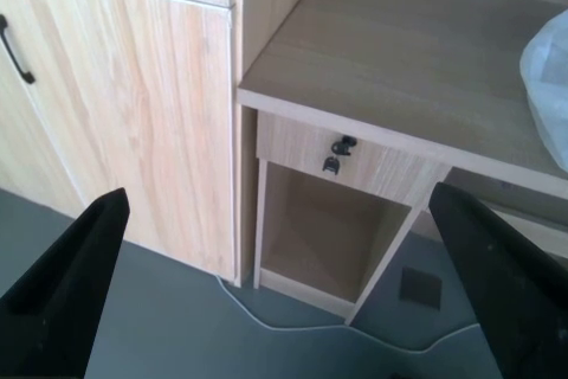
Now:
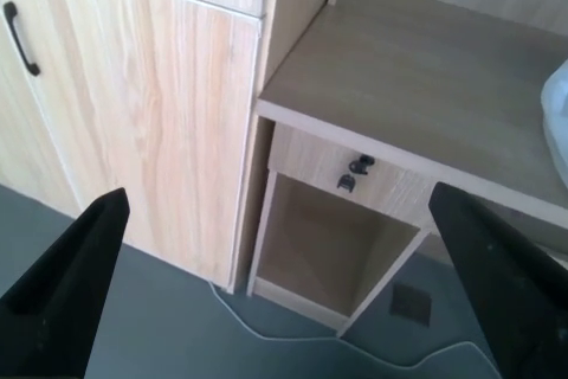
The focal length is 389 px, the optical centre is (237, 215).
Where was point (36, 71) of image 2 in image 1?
[30, 79]
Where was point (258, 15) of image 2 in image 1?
[227, 6]
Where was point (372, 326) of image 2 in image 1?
[381, 312]
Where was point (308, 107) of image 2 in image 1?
[286, 92]
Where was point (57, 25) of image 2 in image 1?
[45, 33]
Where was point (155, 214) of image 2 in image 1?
[156, 212]
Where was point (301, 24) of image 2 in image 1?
[279, 13]
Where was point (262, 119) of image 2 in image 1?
[245, 108]
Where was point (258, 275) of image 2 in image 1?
[262, 266]
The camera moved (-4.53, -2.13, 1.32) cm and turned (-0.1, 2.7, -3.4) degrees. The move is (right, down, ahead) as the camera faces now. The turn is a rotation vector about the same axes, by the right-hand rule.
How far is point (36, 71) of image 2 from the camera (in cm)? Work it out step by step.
In image 1: (30, 79)
Lens distortion: small
With the camera's turn undone = (30, 79) rotated by (0.1, -2.7, 3.4) degrees = (15, 62)
Parallax in x = 15 - 36 = -21 px
Pixels from centre = 15 - 237 = -222 px
Depth = (focal length * move right - pixels from centre * move ahead) / parallax = (389 * (-4.53) - (-222) * 1.32) / (-21) = (-1762.17 - (-293.04)) / (-21) = -1469.13 / (-21) = 70.0 cm
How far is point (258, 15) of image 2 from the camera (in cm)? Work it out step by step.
In image 1: (227, 6)
Lens distortion: small
With the camera's turn undone = (227, 6) rotated by (0.1, -2.7, 3.4) degrees = (221, 4)
Parallax in x = 221 - 258 = -37 px
Pixels from centre = 221 - 237 = -16 px
Depth = (focal length * move right - pixels from centre * move ahead) / parallax = (389 * (-4.53) - (-16) * 1.32) / (-37) = (-1762.17 - (-21.12)) / (-37) = -1741.05 / (-37) = 47.1 cm
